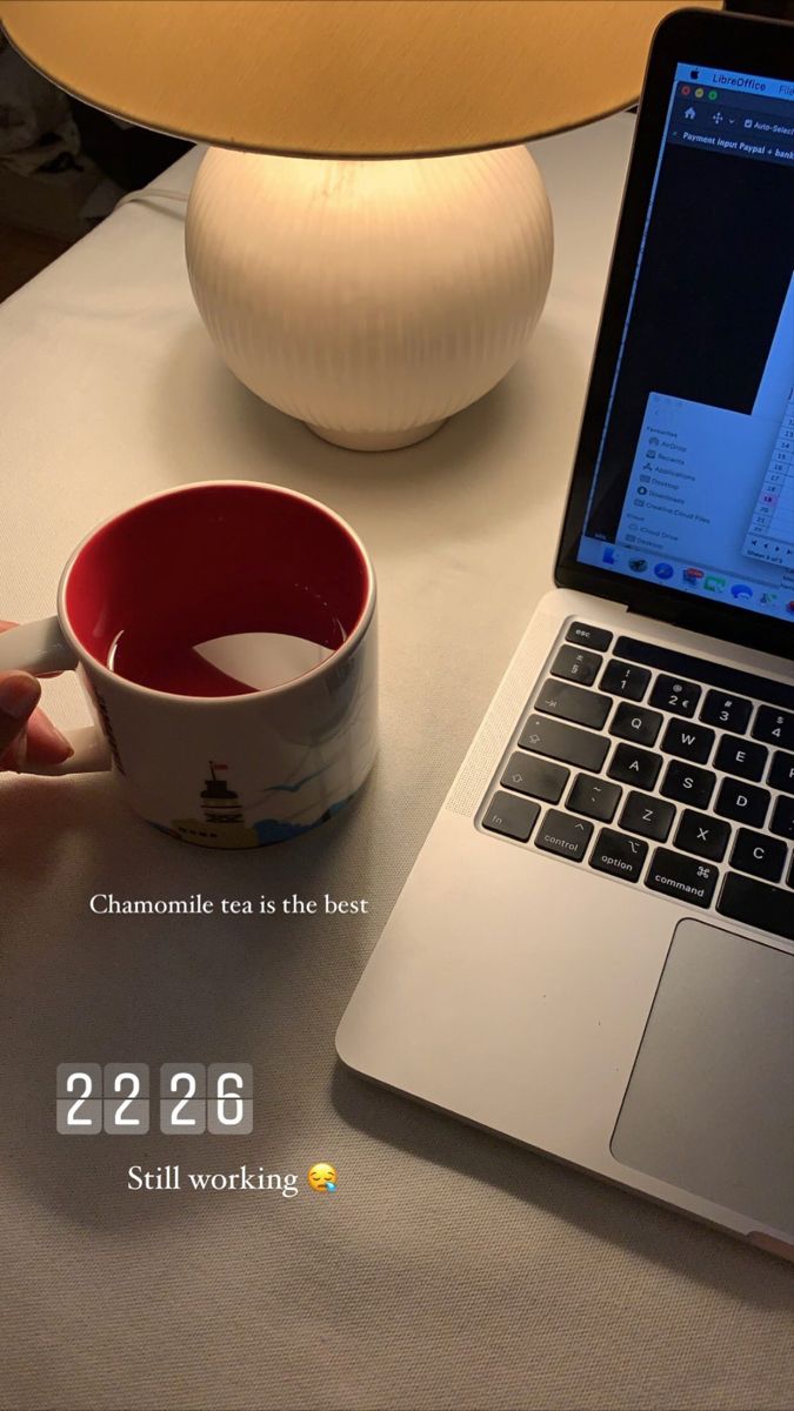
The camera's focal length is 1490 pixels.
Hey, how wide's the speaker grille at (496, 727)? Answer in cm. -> Best guess: 1.0cm.
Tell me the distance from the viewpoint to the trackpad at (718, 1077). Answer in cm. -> The depth is 44.2cm.
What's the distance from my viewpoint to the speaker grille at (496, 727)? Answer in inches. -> 20.0in from the camera.
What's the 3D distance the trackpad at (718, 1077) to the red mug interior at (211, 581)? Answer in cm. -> Close to 23.3cm.
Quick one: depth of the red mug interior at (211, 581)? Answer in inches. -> About 20.3in from the camera.
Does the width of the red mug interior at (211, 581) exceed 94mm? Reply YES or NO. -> NO
